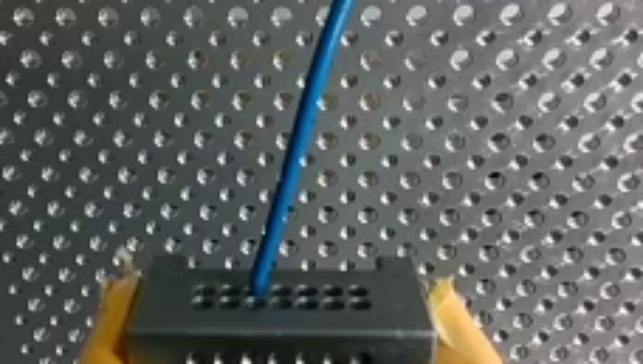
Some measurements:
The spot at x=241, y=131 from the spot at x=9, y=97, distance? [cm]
They're about 11.3 centimeters apart.
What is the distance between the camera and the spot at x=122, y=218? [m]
0.431 meters from the camera.
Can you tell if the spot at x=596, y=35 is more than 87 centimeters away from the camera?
no
